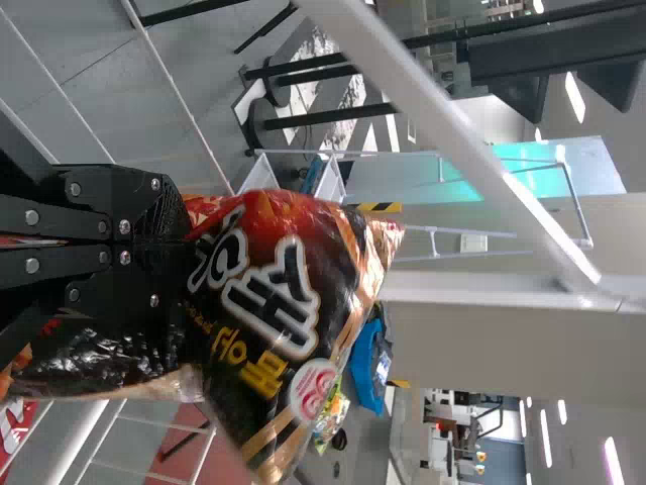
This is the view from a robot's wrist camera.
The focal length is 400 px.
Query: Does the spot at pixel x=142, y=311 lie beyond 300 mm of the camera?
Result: no
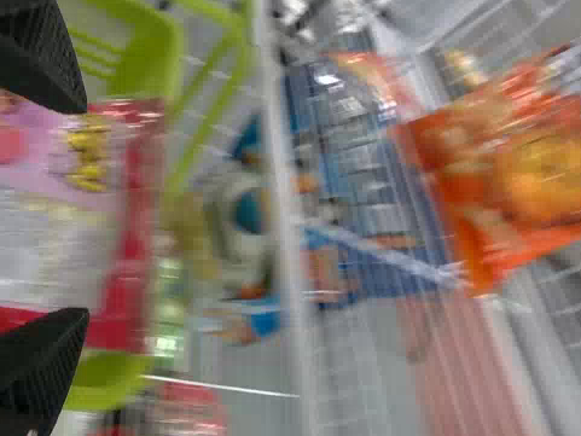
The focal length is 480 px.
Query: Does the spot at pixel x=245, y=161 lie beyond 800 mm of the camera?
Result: no
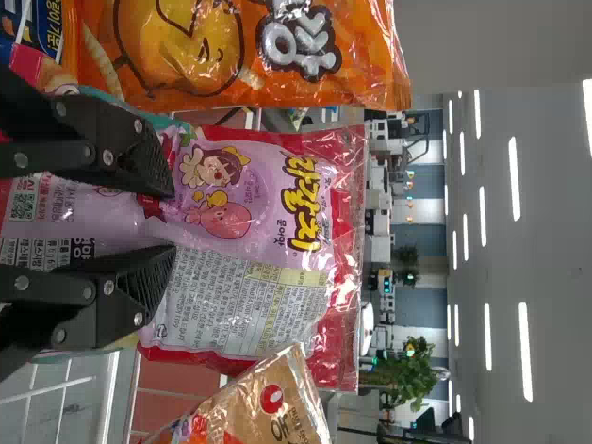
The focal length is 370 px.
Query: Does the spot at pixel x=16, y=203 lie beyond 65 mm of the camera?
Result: yes
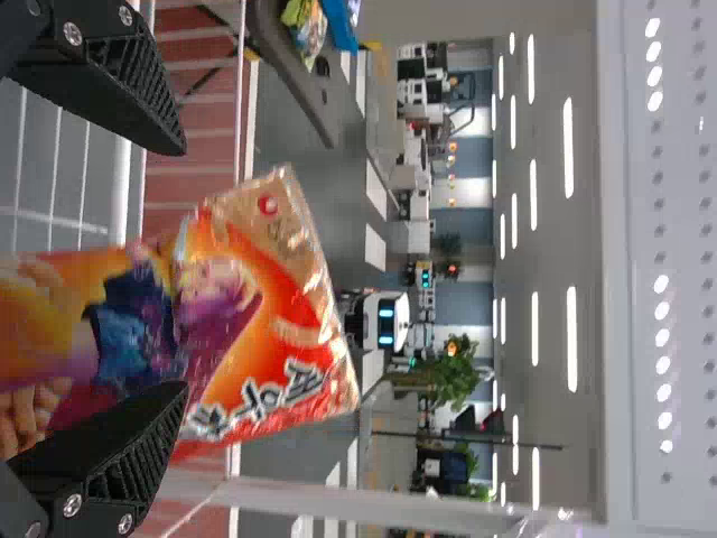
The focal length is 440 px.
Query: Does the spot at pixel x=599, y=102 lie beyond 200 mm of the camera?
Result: yes
